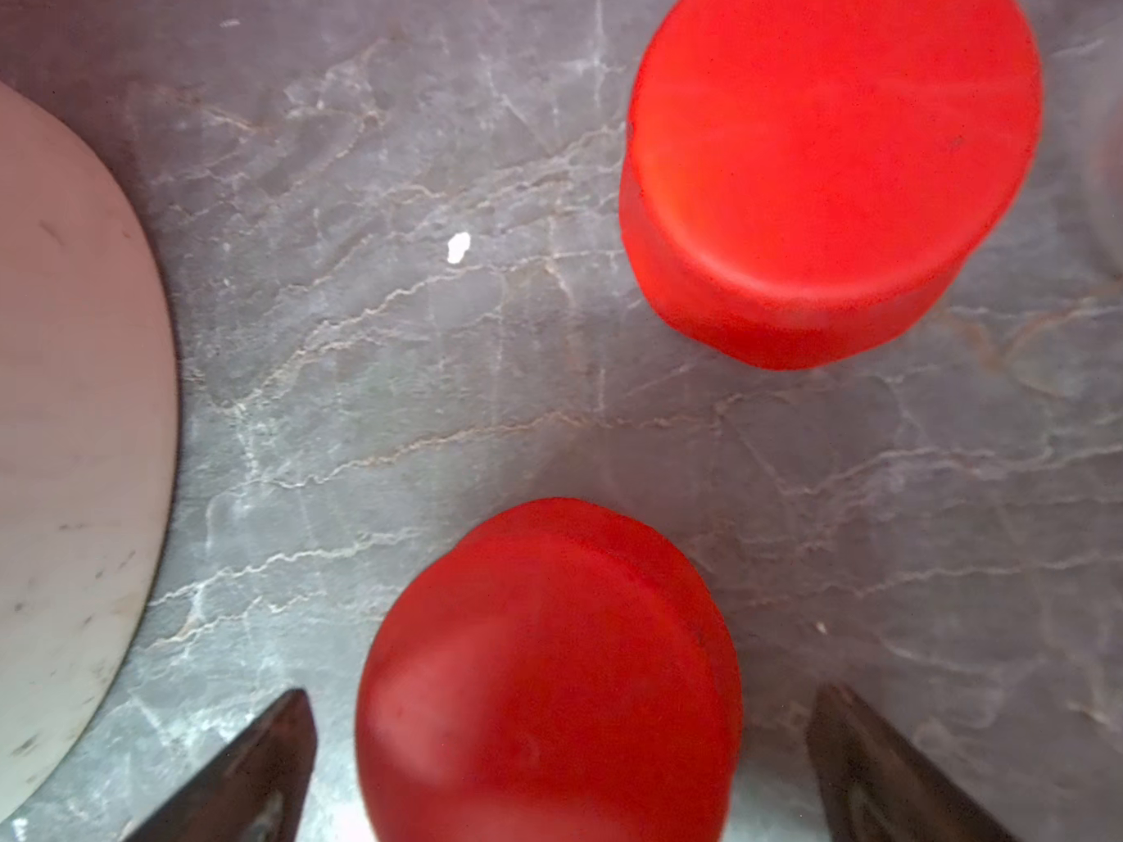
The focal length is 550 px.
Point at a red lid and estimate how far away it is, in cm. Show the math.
Pixel: (837, 110)
Endpoints: (666, 20), (967, 253)
Span in the image = √((967 - 666)² + (253 - 20)²) = 381 px
Actual span ≈ 6.1 cm
Distance = focal length · actual span / span in the image = 550 · 6.1 / 381 = 8.8 cm
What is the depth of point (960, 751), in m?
0.103
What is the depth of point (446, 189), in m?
0.137
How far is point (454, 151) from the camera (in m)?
0.138
